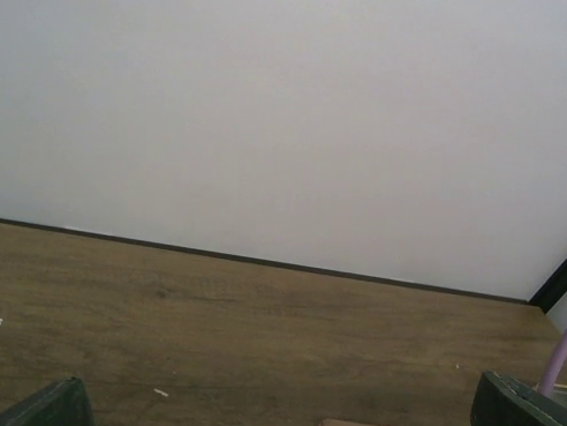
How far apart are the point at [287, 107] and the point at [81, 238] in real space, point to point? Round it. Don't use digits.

thirty-three centimetres

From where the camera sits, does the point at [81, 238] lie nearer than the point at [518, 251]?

yes

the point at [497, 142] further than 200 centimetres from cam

no

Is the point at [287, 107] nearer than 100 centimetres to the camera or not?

yes

